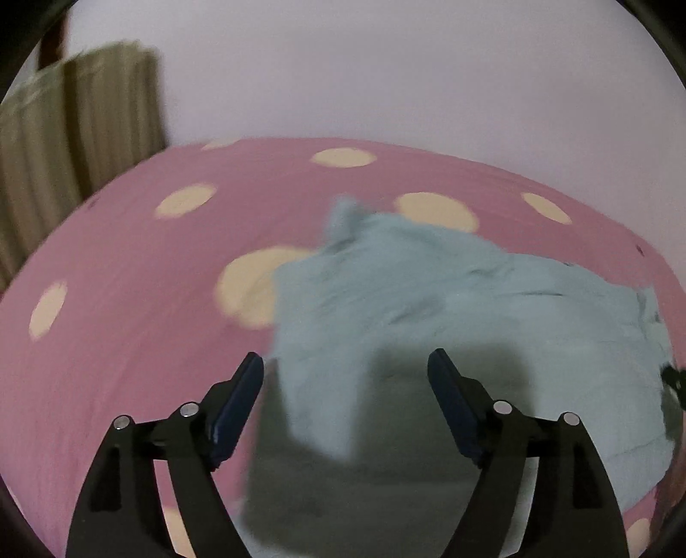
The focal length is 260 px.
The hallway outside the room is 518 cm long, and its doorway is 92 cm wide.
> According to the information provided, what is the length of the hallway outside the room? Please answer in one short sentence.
The hallway outside the room is 518 cm long.
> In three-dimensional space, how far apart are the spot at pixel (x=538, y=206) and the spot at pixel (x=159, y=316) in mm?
582 mm
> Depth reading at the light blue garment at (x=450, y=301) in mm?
199 mm
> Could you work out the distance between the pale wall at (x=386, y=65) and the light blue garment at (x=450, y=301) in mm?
538 mm
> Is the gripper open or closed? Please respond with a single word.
Open
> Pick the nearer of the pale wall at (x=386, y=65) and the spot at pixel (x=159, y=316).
the spot at pixel (x=159, y=316)
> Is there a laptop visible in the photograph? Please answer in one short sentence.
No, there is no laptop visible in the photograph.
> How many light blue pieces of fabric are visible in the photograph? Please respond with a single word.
One
